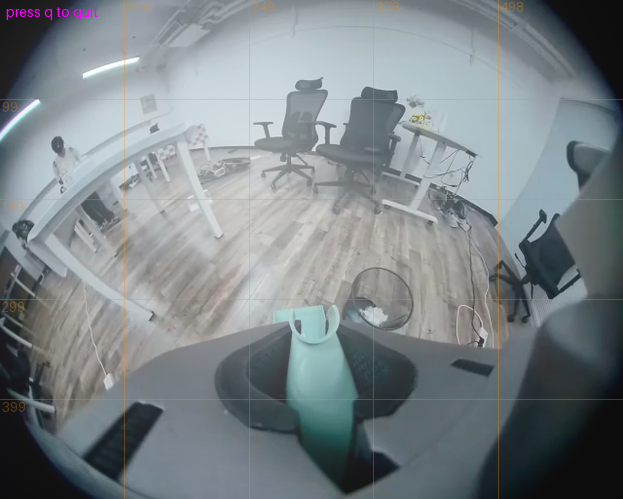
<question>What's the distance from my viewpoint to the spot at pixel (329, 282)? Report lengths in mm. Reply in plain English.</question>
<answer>Looks like 778 millimetres.</answer>
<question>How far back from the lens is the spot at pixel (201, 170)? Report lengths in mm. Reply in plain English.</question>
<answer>I'd say 1548 millimetres.</answer>
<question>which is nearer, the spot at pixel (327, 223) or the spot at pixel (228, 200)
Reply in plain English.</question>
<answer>The spot at pixel (327, 223) is the nearer one.</answer>
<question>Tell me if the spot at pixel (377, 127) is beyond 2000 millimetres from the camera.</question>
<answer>no</answer>
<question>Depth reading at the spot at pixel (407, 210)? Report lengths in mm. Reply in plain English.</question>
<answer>Estimated at 1194 millimetres.</answer>
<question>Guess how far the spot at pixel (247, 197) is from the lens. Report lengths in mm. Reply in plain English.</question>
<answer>It's roughly 1313 millimetres from the lens.</answer>
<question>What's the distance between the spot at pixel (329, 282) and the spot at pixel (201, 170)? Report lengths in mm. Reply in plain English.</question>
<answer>Approximately 2141 millimetres.</answer>
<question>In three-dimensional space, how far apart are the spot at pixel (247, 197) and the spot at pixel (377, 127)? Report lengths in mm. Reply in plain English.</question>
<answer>~1382 millimetres</answer>
